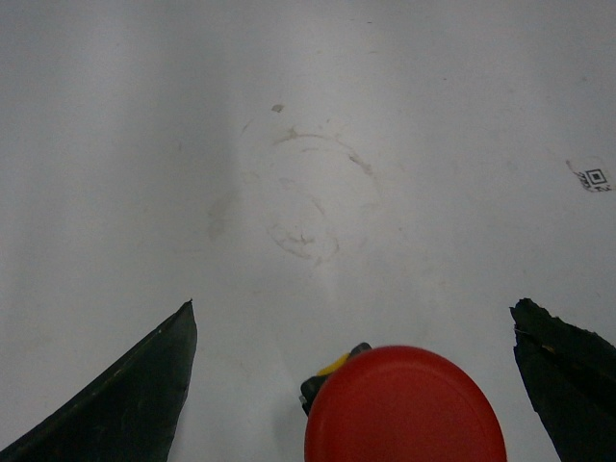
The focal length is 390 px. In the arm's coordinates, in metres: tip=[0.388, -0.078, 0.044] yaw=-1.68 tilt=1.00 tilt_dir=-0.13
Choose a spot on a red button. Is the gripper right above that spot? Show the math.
Red button: at (404, 409)
Spot straight below the gripper: (342, 359)
Error right in the picture ≈ 0.007 m
Error up in the picture ≈ -0.021 m
Picture right, in the arm's axes = (cos(yaw), sin(yaw)) = (cos(-1.68), sin(-1.68)) = (-0.109, -0.994)
Picture up, in the arm's axes = (-sin(yaw), cos(yaw)) = (0.994, -0.109)
Move = error right * picture right + error up * picture up = 0.007 * (-0.109, -0.994) + (-0.021) * (0.994, -0.109) = (-0.022, -0.005) m
Goal = tip + move = (0.388, -0.078) + (-0.022, -0.005) = (0.366, -0.083) m
Length of the move = sqrt((-0.022)^2 + (-0.005)^2) = 0.023 m
Lined up (within 0.02 m)? 0.023 >= 0.02, so no
